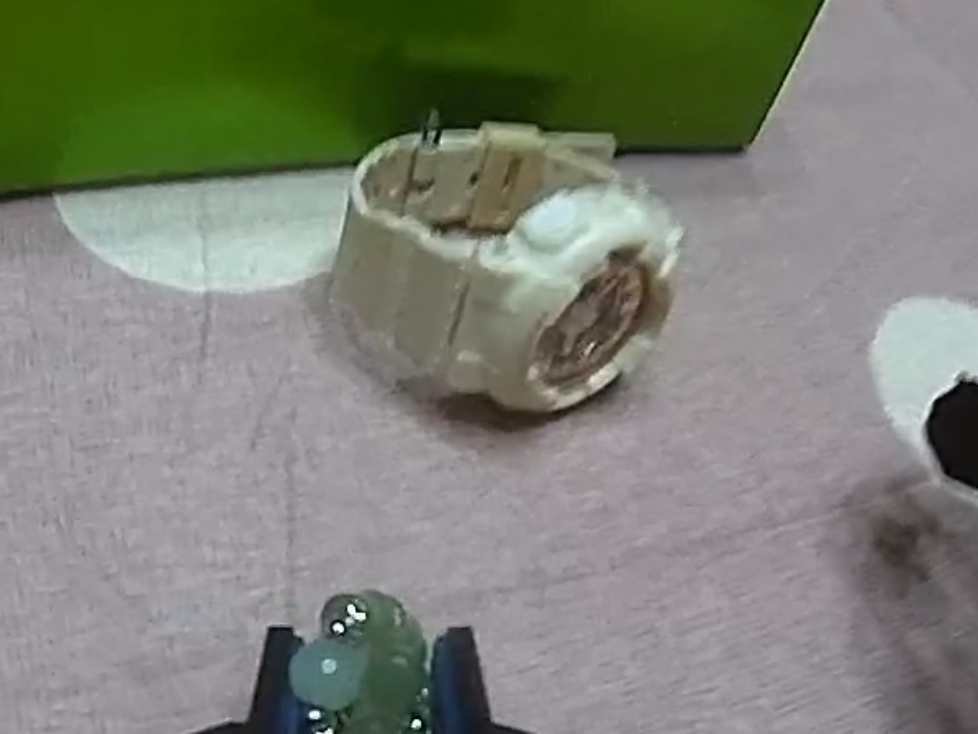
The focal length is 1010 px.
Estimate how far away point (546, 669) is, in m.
0.16
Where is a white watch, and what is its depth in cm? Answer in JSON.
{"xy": [510, 295], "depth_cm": 16.1}
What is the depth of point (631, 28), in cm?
20.6
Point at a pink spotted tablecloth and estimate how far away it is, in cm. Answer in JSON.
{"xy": [692, 672], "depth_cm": 16.1}
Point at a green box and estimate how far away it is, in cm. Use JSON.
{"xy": [199, 33], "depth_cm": 17.9}
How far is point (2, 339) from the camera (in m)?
0.18
